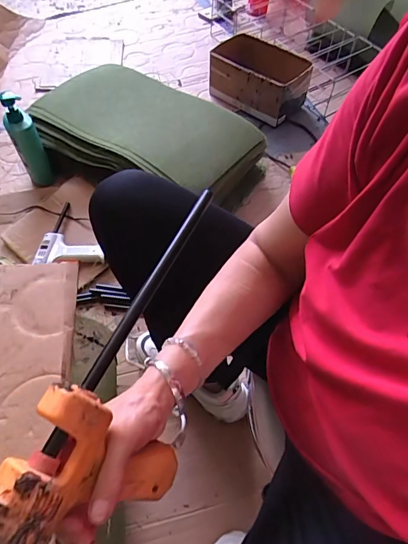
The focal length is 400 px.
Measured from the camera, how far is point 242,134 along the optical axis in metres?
1.058

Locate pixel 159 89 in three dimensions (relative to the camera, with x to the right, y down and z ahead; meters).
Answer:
(-0.127, -0.519, 1.138)

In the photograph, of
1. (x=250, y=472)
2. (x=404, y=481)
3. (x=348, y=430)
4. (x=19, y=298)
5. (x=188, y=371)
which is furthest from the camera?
(x=250, y=472)

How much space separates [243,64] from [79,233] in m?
0.707

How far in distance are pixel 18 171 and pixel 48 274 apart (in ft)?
2.307

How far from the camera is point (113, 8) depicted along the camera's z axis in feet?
5.360

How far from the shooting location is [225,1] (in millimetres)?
1544

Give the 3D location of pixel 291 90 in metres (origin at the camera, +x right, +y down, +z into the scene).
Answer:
(0.263, -0.543, 1.198)

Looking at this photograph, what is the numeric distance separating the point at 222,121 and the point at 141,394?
920 millimetres

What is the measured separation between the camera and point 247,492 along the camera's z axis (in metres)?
0.726

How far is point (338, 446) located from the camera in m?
0.344

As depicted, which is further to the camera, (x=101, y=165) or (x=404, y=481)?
(x=101, y=165)

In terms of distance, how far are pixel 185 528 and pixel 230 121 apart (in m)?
0.950

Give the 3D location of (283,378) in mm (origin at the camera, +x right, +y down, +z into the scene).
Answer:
(93, 124, 468)

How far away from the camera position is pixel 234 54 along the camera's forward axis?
121.9cm

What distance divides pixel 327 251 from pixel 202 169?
0.659 meters

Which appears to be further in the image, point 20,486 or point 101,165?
point 101,165

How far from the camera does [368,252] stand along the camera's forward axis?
293mm

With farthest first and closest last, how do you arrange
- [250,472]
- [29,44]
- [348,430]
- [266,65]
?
[29,44]
[266,65]
[250,472]
[348,430]

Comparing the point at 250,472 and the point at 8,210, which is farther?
the point at 8,210

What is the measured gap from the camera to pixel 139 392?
34.1cm

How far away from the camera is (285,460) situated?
501mm

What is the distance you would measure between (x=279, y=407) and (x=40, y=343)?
31.1cm
